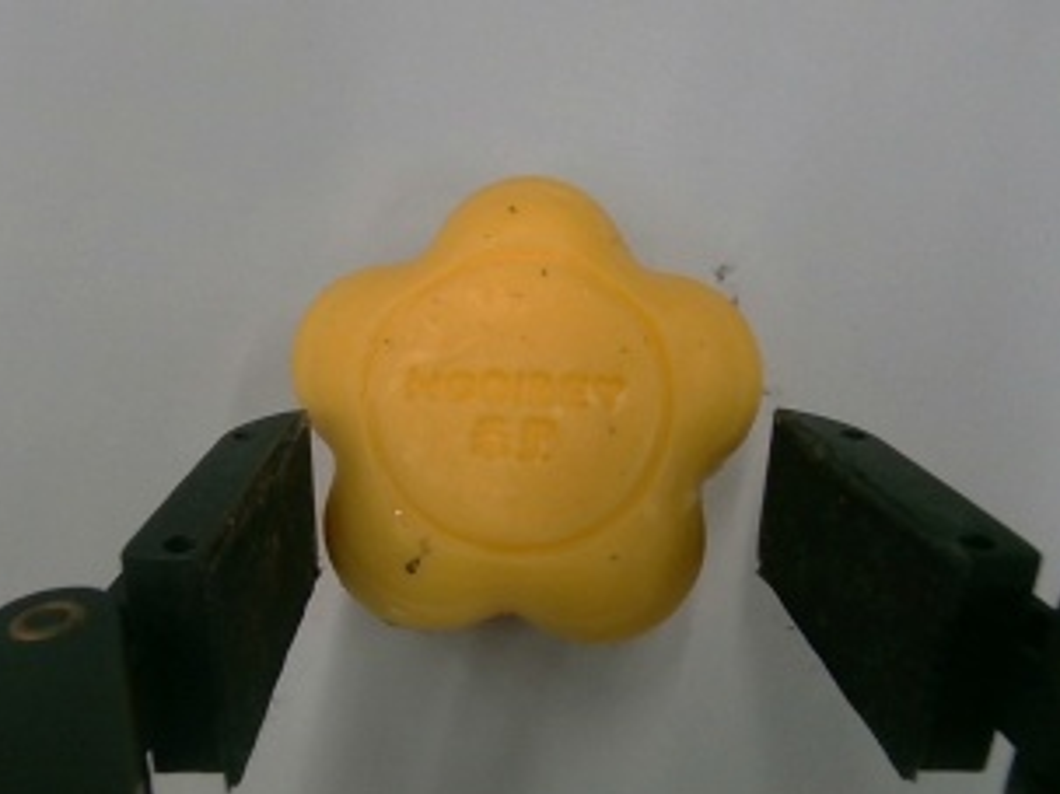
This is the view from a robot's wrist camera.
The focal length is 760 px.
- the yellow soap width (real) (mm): 59
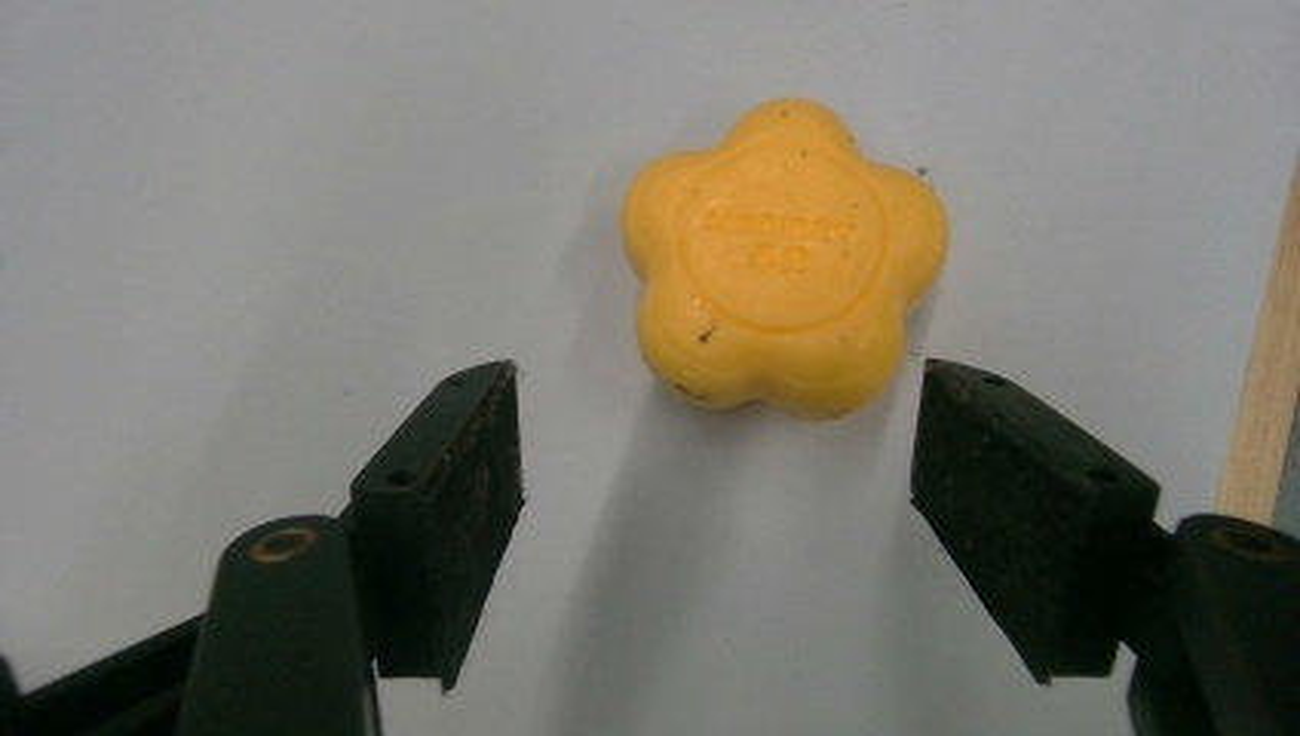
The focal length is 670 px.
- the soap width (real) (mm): 59
